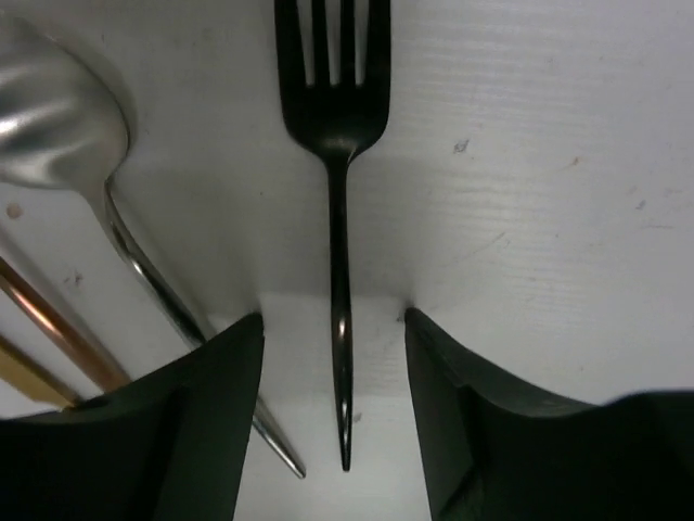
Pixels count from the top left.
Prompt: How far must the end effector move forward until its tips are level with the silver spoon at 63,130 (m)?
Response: 0.008 m

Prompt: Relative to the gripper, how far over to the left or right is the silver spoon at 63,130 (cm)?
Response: 6.2 cm left

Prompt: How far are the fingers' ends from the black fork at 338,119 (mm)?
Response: 70 mm

